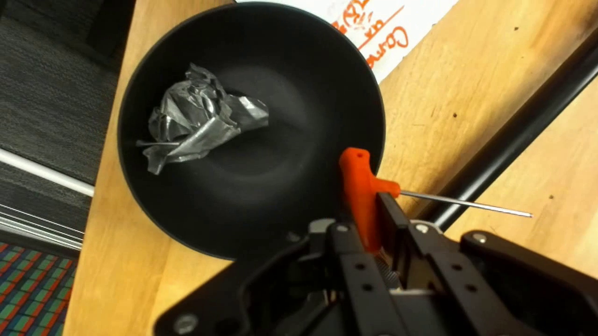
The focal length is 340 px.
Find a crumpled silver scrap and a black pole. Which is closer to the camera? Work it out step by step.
Crumpled silver scrap: at (195, 119), depth ≈ 23.4 cm
Black pole: at (519, 133), depth ≈ 30.5 cm
Depths: 23.4 < 30.5
Closer: crumpled silver scrap
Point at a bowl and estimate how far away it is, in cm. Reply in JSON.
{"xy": [280, 145], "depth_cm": 28.9}
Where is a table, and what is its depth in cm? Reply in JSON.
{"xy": [122, 270], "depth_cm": 29.7}
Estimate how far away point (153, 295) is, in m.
0.31
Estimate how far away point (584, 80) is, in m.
0.30
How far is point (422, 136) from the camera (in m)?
0.33
